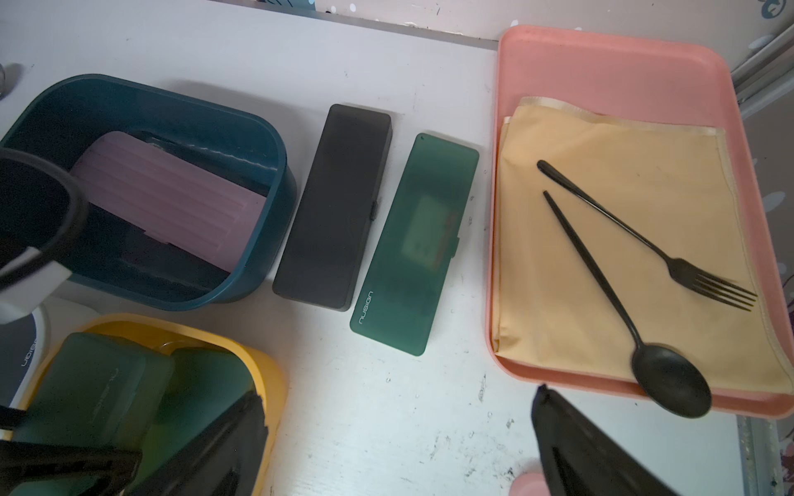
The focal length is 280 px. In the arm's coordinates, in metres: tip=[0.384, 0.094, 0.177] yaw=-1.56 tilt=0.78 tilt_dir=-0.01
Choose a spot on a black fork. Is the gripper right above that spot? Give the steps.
Black fork: pixel (688, 270)
Spot straight below the gripper: (395, 366)
Offset right in the picture: about 0.282 m
Offset up in the picture: about 0.082 m
Picture right, in the arm's axes = (cos(yaw), sin(yaw)) = (cos(-1.56), sin(-1.56)) = (0.011, -1.000)
Picture up, in the arm's axes = (-sin(yaw), cos(yaw)) = (1.000, 0.011)
Move = offset right * picture right + offset up * picture up = 0.282 * (0.011, -1.000) + 0.082 * (1.000, 0.011) = (0.085, -0.281) m
Goal = tip + move = (0.384, 0.094) + (0.085, -0.281) = (0.469, -0.187) m
Distance to move = sqrt(0.085^2 + (-0.281)^2) = 0.294 m
Lined up (within 0.02 m)? 0.294 >= 0.02, so no
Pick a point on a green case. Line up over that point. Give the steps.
Green case: pixel (415, 244)
Spot straight below the gripper: (395, 366)
Offset right in the picture: about 0.018 m
Offset up in the picture: about 0.102 m
Picture right, in the arm's axes = (cos(yaw), sin(yaw)) = (cos(-1.56), sin(-1.56)) = (0.011, -1.000)
Picture up, in the arm's axes = (-sin(yaw), cos(yaw)) = (1.000, 0.011)
Move = offset right * picture right + offset up * picture up = 0.018 * (0.011, -1.000) + 0.102 * (1.000, 0.011) = (0.102, -0.017) m
Goal = tip + move = (0.384, 0.094) + (0.102, -0.017) = (0.486, 0.077) m
Distance to move = sqrt(0.102^2 + (-0.017)^2) = 0.103 m
Lined up to begin with (within 0.02 m)? 0.103 >= 0.02, so no
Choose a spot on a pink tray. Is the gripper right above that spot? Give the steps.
Pink tray: pixel (601, 56)
Spot straight below the gripper: (395, 366)
Offset right in the picture: about 0.254 m
Offset up in the picture: about 0.336 m
Picture right, in the arm's axes = (cos(yaw), sin(yaw)) = (cos(-1.56), sin(-1.56)) = (0.011, -1.000)
Picture up, in the arm's axes = (-sin(yaw), cos(yaw)) = (1.000, 0.011)
Move = offset right * picture right + offset up * picture up = 0.254 * (0.011, -1.000) + 0.336 * (1.000, 0.011) = (0.339, -0.250) m
Goal = tip + move = (0.384, 0.094) + (0.339, -0.250) = (0.723, -0.156) m
Distance to move = sqrt(0.339^2 + (-0.250)^2) = 0.421 m
Lined up (within 0.02 m)? 0.421 >= 0.02, so no
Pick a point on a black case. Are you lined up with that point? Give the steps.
Black case: pixel (333, 206)
Spot straight below the gripper: (395, 366)
Offset right in the picture: about -0.061 m
Offset up in the picture: about 0.135 m
Picture right, in the arm's axes = (cos(yaw), sin(yaw)) = (cos(-1.56), sin(-1.56)) = (0.011, -1.000)
Picture up, in the arm's axes = (-sin(yaw), cos(yaw)) = (1.000, 0.011)
Move = offset right * picture right + offset up * picture up = -0.061 * (0.011, -1.000) + 0.135 * (1.000, 0.011) = (0.134, 0.062) m
Goal = tip + move = (0.384, 0.094) + (0.134, 0.062) = (0.518, 0.156) m
Distance to move = sqrt(0.134^2 + 0.062^2) = 0.148 m
Lined up (within 0.02 m)? 0.148 >= 0.02, so no
